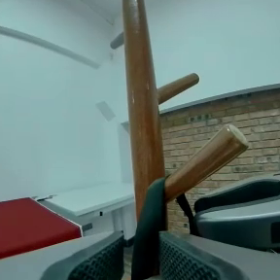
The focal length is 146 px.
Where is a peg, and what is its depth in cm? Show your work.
Location: (205, 162)
Endpoints: (194, 153), (210, 175)
Size in the image = √((210 - 194)² + (175 - 153)²) = 27 px
True size ≈ 1.6 cm
Depth = focal length × true size / size in the image = 146 × 1.6 / 27 = 8.7 cm
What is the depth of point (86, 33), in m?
1.30
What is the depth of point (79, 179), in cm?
128.6
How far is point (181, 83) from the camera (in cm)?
16.9
